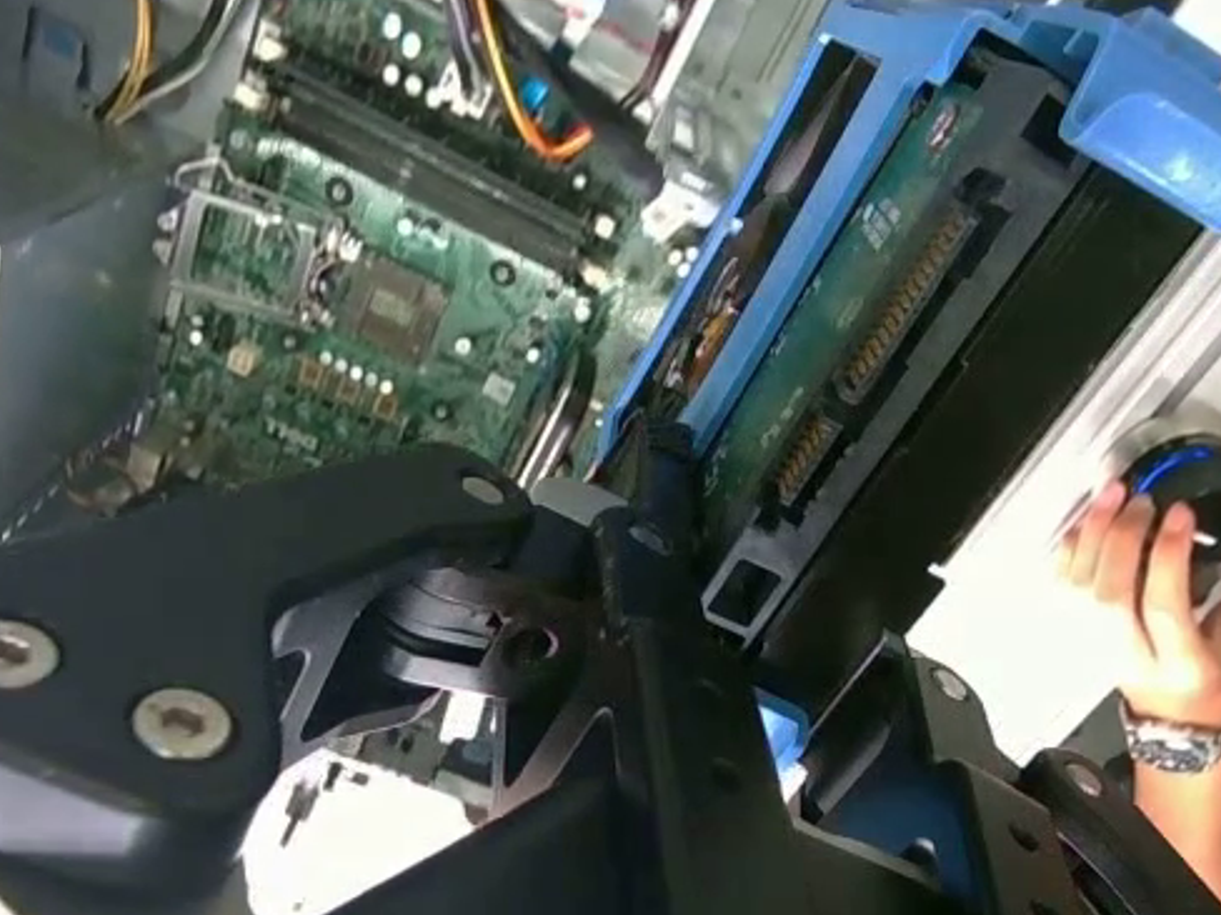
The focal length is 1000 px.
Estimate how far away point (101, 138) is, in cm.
38.0
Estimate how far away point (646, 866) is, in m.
0.072
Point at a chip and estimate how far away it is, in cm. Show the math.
Location: (396, 303)
Edge pixels: (351, 287), (434, 329)
Apparent size = √((434 − 351)² + (329 − 287)²) = 93 px
True size ≈ 4.0 cm
Distance = focal length × true size / apparent size = 1000 × 4.0 / 93 = 43.0 cm
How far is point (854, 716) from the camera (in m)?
0.133
